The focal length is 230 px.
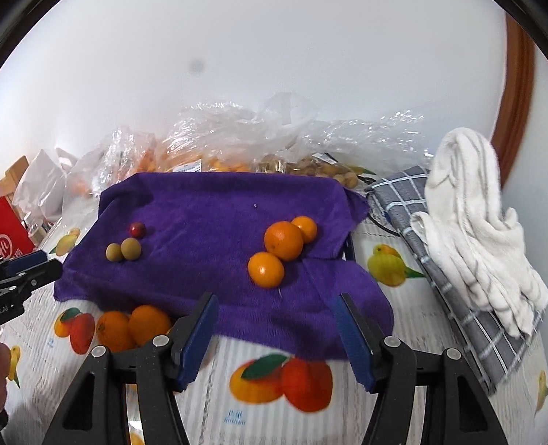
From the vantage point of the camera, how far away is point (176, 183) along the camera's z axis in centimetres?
32.8

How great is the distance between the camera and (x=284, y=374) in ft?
0.50

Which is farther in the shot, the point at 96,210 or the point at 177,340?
the point at 96,210

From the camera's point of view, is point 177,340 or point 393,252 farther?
point 393,252

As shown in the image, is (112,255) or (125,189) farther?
(125,189)

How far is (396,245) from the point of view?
259mm

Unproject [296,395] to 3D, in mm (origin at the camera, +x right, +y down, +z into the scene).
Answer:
(18, 136, 137)

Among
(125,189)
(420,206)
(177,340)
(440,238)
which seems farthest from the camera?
(125,189)

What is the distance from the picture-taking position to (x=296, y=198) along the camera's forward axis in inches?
12.28

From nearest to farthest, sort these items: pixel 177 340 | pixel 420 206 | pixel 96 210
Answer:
pixel 177 340 → pixel 420 206 → pixel 96 210

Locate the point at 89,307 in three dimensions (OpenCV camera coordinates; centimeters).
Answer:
(-22.0, 9.5, 18.5)

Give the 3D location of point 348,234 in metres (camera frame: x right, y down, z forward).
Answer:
(0.079, 0.012, 0.228)

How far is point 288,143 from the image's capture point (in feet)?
1.07

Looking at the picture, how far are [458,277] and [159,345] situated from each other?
263mm

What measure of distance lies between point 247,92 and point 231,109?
55 millimetres

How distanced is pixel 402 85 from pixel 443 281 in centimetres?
33.8

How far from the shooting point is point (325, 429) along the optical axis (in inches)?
4.45

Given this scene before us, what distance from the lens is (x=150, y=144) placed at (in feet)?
1.19

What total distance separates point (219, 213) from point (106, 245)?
0.17 m

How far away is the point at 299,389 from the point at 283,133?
32.7 cm

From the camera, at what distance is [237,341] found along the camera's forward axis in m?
0.17

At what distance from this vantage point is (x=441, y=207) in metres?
0.24

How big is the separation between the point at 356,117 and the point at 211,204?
294mm
